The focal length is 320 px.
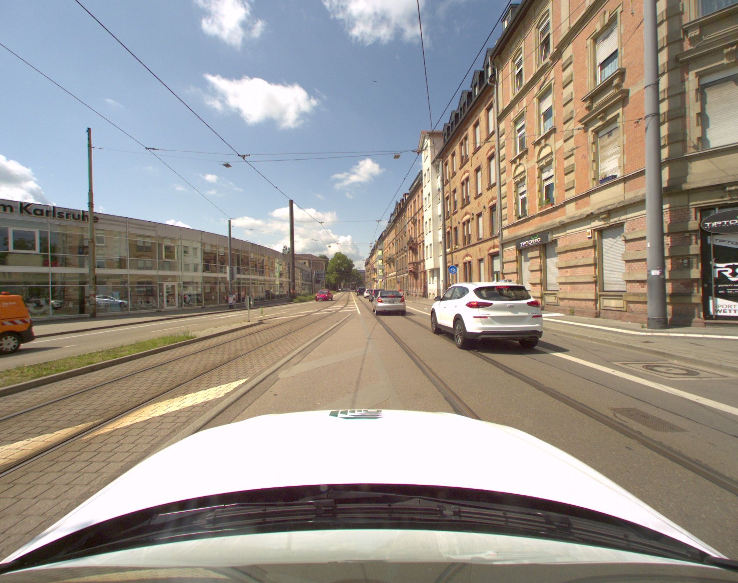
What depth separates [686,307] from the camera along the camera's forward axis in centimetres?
984

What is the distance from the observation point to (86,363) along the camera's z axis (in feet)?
22.0

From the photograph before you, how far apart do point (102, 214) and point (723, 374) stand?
30066 mm

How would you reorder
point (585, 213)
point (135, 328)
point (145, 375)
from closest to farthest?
point (145, 375) < point (585, 213) < point (135, 328)

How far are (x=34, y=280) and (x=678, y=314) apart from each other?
3203 cm

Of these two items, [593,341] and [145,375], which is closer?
[145,375]

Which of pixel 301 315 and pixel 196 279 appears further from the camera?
pixel 196 279

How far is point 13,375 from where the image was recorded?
224 inches

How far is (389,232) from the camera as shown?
7671cm

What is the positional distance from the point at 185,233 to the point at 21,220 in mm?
10376

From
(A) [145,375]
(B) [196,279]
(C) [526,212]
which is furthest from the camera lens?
(B) [196,279]

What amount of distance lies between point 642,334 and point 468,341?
514cm

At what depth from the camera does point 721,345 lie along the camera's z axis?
748 centimetres

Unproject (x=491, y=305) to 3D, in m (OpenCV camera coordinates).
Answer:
(2.65, 0.30, 7.24)

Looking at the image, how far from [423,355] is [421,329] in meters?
4.42

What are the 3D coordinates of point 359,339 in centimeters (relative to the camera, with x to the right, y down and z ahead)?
(-32, 145, 985)

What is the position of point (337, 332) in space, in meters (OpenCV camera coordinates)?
(-1.15, 1.43, 11.42)

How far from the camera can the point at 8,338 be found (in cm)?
914

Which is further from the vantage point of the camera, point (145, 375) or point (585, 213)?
point (585, 213)

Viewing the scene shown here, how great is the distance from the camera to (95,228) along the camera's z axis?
21.2 metres

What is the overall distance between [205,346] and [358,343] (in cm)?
434

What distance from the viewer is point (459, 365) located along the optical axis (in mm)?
6548

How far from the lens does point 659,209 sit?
9.48m
